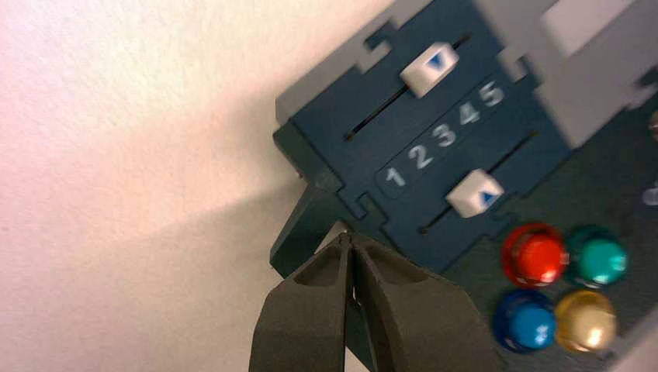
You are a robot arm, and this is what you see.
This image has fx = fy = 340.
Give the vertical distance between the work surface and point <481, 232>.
It's 9.0 cm up.

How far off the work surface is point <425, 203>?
It's 8.9 cm up.

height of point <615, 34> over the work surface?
Its height is 8.9 cm.

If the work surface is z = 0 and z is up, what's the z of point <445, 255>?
It's 9.0 cm up.

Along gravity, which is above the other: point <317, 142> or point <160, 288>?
It's point <317, 142>.

